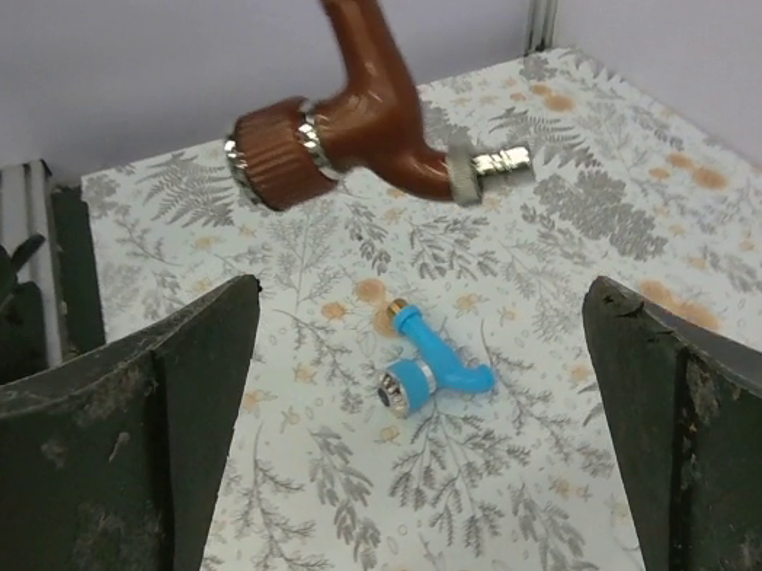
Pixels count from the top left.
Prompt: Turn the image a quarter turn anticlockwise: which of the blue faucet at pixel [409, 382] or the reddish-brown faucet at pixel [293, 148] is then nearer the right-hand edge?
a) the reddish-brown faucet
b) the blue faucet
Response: b

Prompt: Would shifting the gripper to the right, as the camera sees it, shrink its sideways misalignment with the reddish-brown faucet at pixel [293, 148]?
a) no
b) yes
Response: a

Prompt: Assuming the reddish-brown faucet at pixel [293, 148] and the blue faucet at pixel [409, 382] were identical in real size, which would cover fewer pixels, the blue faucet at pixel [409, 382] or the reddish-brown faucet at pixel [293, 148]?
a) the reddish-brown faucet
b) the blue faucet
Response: b

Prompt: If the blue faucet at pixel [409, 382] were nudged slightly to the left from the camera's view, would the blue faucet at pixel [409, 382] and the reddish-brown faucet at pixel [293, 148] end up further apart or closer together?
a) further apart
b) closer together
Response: b

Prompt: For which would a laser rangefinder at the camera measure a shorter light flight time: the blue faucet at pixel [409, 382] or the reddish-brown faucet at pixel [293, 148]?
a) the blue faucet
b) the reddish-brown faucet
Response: b

